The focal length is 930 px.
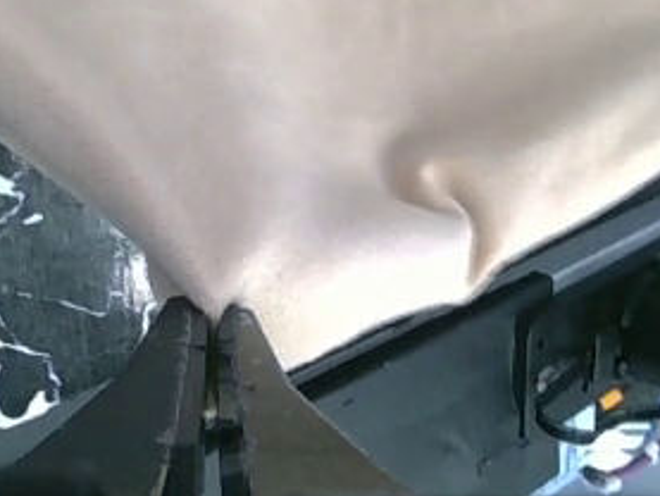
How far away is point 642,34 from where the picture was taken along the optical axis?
254mm

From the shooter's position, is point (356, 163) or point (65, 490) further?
point (356, 163)

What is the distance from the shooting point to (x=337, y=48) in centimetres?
24.8

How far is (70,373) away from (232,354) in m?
0.192

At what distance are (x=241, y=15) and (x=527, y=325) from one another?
0.263m

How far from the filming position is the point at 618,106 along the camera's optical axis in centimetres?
23.9

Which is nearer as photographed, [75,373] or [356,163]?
[356,163]

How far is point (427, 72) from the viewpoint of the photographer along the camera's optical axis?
24.8 centimetres

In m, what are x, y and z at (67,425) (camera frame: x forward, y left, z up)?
(0.094, 0.027, -0.018)

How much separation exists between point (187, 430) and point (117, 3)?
162 millimetres

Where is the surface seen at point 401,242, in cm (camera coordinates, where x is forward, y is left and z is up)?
(19.3, -1.4, 0.1)

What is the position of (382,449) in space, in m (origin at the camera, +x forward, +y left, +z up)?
(0.413, -0.022, -0.087)

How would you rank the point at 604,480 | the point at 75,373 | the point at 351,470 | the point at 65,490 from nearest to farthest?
the point at 65,490 → the point at 351,470 → the point at 75,373 → the point at 604,480

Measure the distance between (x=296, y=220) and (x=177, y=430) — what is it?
0.286ft

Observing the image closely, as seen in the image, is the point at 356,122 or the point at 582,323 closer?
the point at 356,122

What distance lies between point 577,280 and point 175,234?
363 millimetres

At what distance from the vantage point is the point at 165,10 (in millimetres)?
236

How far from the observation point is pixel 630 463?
56.6 centimetres

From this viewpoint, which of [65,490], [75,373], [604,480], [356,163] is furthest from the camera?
[604,480]

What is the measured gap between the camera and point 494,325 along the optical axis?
1.473 feet

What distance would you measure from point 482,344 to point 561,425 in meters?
0.087

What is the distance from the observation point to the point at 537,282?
0.470 metres

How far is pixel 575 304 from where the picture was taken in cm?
48.0
